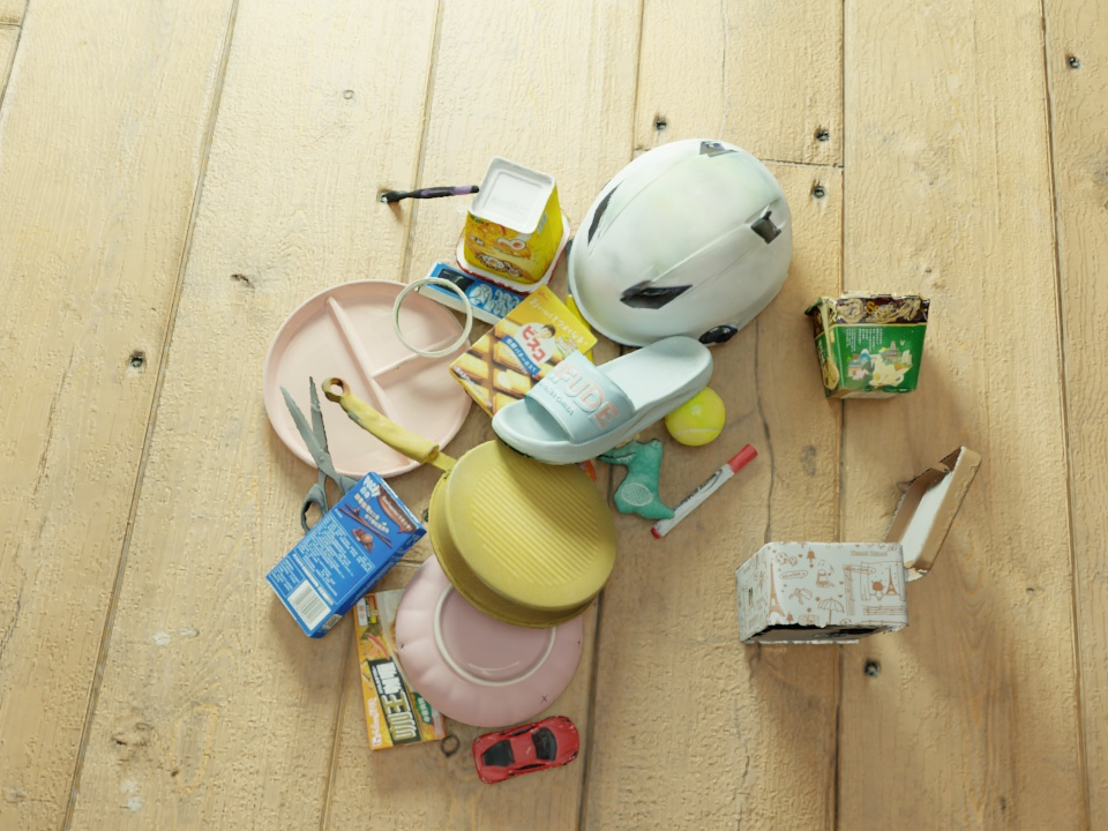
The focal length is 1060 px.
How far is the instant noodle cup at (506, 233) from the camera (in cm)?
116.3
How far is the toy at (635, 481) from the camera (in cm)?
113.2
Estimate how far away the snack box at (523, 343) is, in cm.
113.4
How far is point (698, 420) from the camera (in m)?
1.101
